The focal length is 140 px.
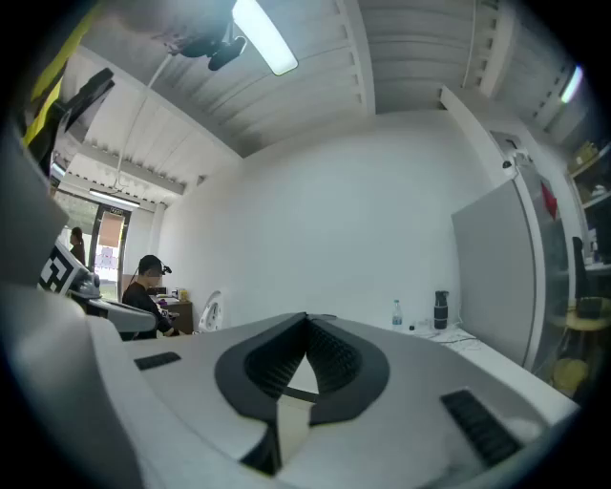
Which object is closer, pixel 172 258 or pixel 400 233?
pixel 400 233

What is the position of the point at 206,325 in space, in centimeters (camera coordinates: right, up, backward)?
(-112.6, -93.6, -131.7)

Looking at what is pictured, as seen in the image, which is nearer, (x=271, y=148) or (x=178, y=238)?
(x=271, y=148)

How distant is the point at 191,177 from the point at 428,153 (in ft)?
11.676

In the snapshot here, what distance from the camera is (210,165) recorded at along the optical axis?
6.655 feet

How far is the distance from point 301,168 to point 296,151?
26.6cm

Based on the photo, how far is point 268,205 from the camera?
1.384 metres

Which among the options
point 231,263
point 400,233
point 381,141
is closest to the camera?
point 400,233

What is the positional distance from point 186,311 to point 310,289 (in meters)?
1.790

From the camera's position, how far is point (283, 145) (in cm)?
149.3

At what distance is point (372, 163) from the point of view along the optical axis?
3.511ft

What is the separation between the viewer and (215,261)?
1547 mm

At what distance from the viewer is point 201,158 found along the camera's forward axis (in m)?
1.848

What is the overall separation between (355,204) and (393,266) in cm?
53.7

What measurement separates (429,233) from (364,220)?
0.484m

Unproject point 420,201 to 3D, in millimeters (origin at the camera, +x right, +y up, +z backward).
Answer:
(848, 302, -889)

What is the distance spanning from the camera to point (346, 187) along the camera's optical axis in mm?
1123

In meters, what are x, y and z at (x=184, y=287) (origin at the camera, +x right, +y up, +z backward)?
(-1.844, -0.689, -1.764)

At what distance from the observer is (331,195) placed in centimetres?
115.9

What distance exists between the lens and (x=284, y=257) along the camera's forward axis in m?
1.219

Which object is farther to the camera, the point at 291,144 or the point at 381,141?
the point at 291,144

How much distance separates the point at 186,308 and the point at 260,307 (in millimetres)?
1265

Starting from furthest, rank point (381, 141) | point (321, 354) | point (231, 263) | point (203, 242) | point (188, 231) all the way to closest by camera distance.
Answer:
point (188, 231) > point (203, 242) > point (231, 263) > point (381, 141) > point (321, 354)
